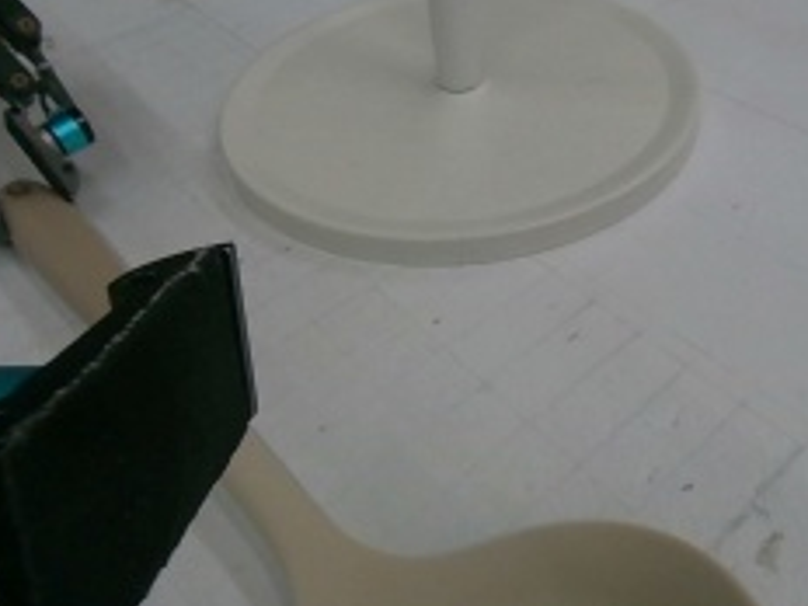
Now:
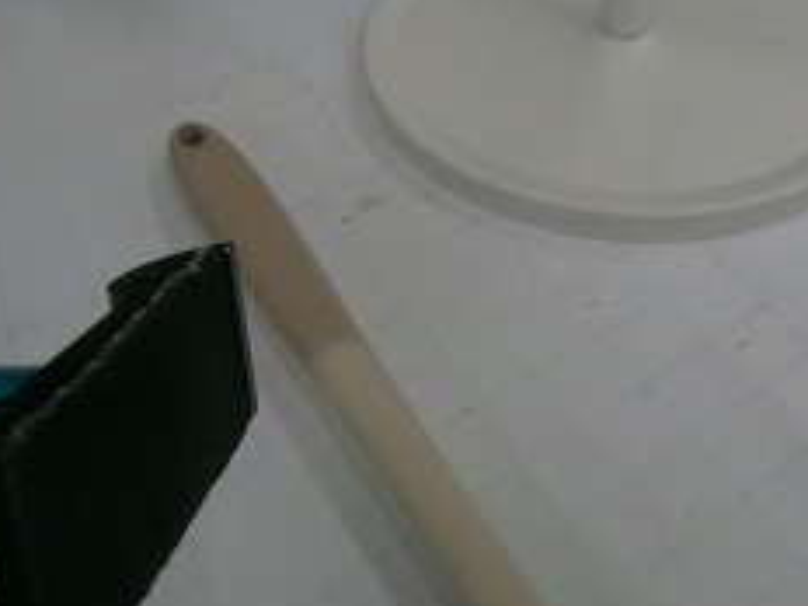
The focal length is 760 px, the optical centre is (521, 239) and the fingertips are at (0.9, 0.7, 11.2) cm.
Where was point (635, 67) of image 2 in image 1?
[468, 115]
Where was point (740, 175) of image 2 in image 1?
[562, 193]
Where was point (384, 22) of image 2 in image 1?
[239, 104]
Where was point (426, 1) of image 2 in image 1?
[278, 82]
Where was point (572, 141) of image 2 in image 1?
[411, 183]
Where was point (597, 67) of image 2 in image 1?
[433, 119]
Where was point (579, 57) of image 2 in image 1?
[416, 112]
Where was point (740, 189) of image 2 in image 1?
[562, 204]
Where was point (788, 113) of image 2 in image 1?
[605, 136]
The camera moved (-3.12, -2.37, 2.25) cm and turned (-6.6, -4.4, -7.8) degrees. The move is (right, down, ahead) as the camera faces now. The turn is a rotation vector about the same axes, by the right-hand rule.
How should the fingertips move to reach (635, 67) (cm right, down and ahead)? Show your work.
Same point in image 1: (468, 115)
Lens distortion: small
Corrected for the turn = (468, 115) rotated by (6.6, 4.4, 7.8) degrees = (550, 21)
Parallax in x = 550 - 635 = -85 px
Pixels from centre = 550 - 521 = 29 px
Depth = (focal length * move right - pixels from centre * move ahead) / parallax = (760 * (-3.12) - 29 * 2.25) / (-85) = (-2371.2 - 65.25) / (-85) = -2436.45 / (-85) = 28.7 cm
Right of the camera = (x - centre x) * depth / focal length = (635 - 521) * 28.7 / 760 = 4.3 cm
Down from the camera = (y - centre y) * depth / focal length = (67 - 239) * 28.7 / 760 = -6.5 cm
Offset = (right, down, depth) - fingertips = (4.3, -6.5, 28.7) - (0.9, 0.7, 11.2) = (3.4, -7.2, 17.5) cm
Is that point where the fingertips would close? no
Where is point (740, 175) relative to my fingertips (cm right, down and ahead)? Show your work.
Same point in image 1: (562, 193)
Lens distortion: small
Corrected for the turn = (562, 193) rotated by (6.6, 4.4, 7.8) degrees = (634, 114)
Parallax in x = 634 - 740 = -106 px
Pixels from centre = 634 - 521 = 113 px
Depth = (focal length * move right - pixels from centre * move ahead) / parallax = (760 * (-3.12) - 113 * 2.25) / (-106) = (-2371.2 - 254.25) / (-106) = -2625.45 / (-106) = 24.8 cm
Right of the camera = (x - centre x) * depth / focal length = (740 - 521) * 24.8 / 760 = 7.1 cm
Down from the camera = (y - centre y) * depth / focal length = (175 - 239) * 24.8 / 760 = -2.1 cm
Offset = (right, down, depth) - fingertips = (7.1, -2.1, 24.8) - (0.9, 0.7, 11.2) = (6.2, -2.8, 13.6) cm
Is that point where the fingertips would close? no
